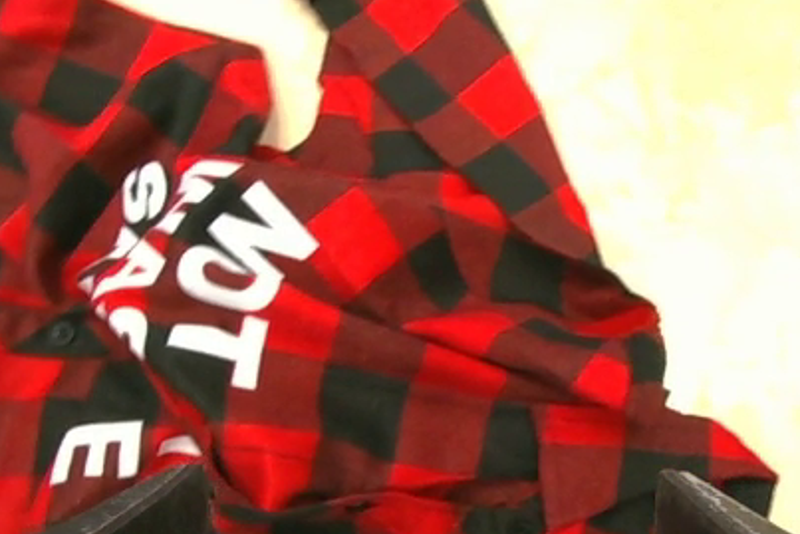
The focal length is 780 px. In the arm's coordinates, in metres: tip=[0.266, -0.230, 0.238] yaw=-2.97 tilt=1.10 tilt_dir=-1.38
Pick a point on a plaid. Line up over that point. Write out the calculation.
Plaid: at (68, 372)
Going straight down, the gripper lands at: (464, 532)
Offset right in the picture ≈ -0.193 m
Offset up in the picture ≈ 0.075 m
Picture right, in the arm's axes = (cos(yaw), sin(yaw)) = (cos(-2.97), sin(-2.97)) = (-0.985, -0.171)
Picture up, in the arm's axes = (-sin(yaw), cos(yaw)) = (0.171, -0.985)
Move = offset right × picture right + offset up × picture up = -0.193 × (-0.985, -0.171) + 0.075 × (0.171, -0.985) = (0.203, -0.041) m
Goal = tip + move = (0.266, -0.230) + (0.203, -0.041) = (0.469, -0.271) m
Length of the move = √(0.203² + (-0.041)²) = 0.207 m
Lined up before moving (within 0.02 m)? 0.207 ≥ 0.02, so no
